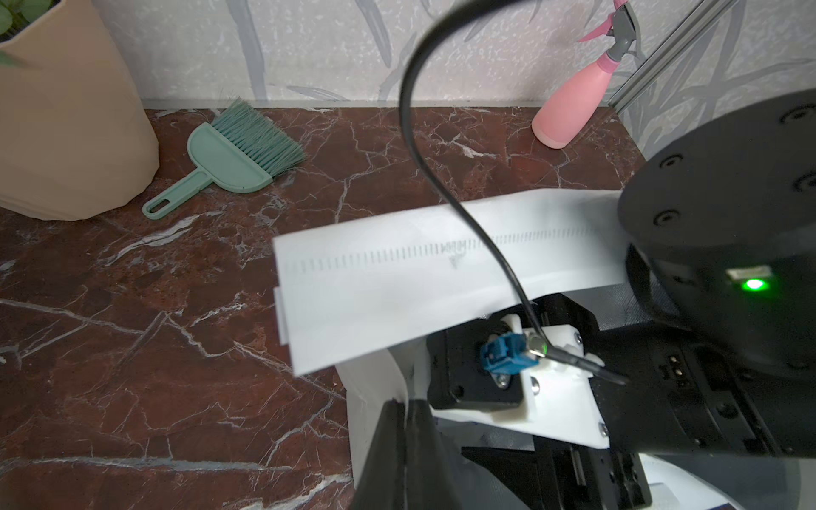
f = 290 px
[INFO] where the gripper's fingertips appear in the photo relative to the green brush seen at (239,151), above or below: Below
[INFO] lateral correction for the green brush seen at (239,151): Left by 9 inches
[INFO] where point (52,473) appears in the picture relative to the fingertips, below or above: Below
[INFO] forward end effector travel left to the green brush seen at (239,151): 13 inches
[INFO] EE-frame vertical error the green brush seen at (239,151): Up by 1 inch
